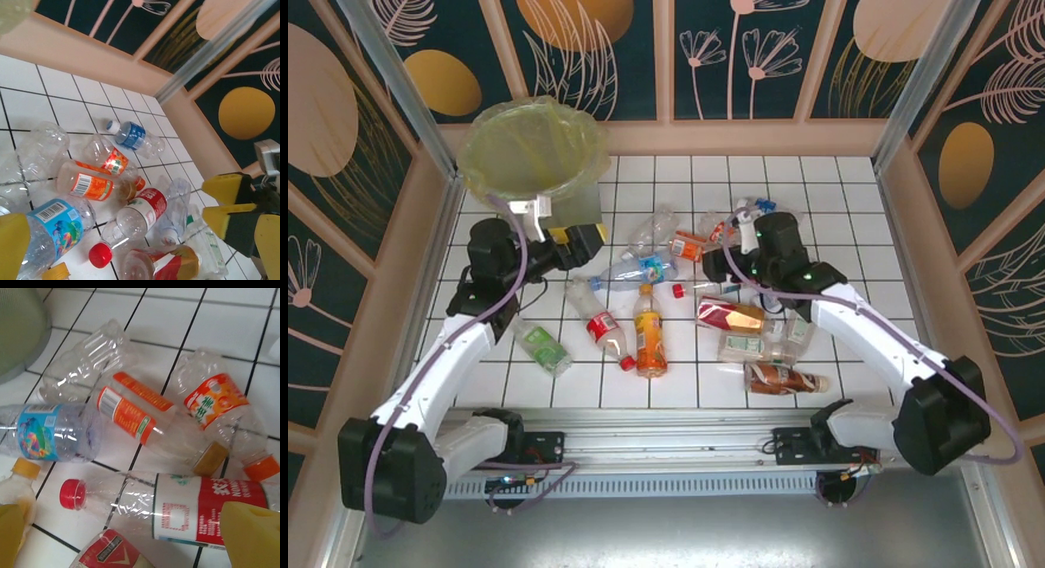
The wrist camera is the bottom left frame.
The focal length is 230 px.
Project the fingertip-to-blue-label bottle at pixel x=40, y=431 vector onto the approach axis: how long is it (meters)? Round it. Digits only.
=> 0.16
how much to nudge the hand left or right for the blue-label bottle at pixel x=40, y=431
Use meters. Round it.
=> left by 0.09
